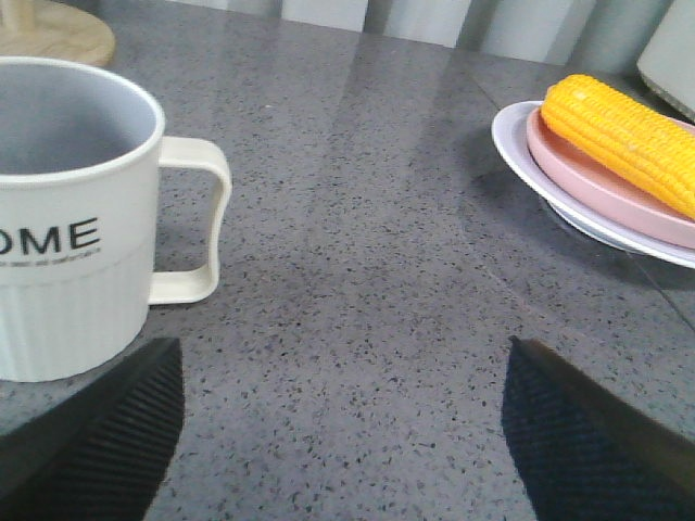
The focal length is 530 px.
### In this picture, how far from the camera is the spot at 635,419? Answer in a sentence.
From the viewpoint of this photo, the spot at 635,419 is 3.3 inches away.

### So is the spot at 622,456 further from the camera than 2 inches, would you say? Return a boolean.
True

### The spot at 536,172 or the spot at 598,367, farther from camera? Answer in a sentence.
Looking at the spot at 536,172 and the spot at 598,367, the one further back is the spot at 536,172.

